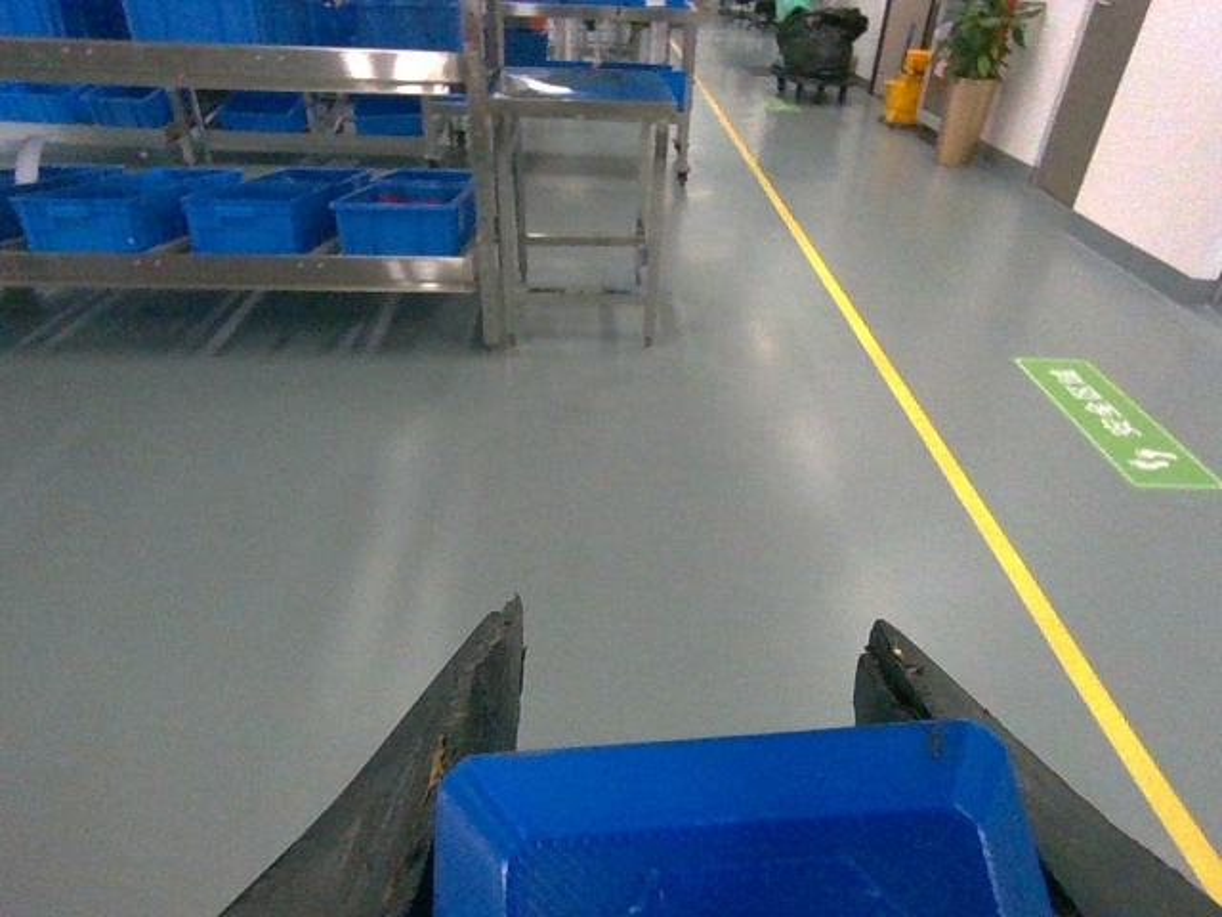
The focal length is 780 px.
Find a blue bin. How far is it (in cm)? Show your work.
Pixel: (875, 820)
Edges: (438, 819), (1024, 819)
Span in the image = 1024 - 438 = 586 px
True span ~ 4.6 cm
Distance from the camera = focal length * true span / span in the image = 780 * 4.6 / 586 = 6.1 cm
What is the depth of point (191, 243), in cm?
226.8
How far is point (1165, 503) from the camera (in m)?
2.043
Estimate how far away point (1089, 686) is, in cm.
151.4
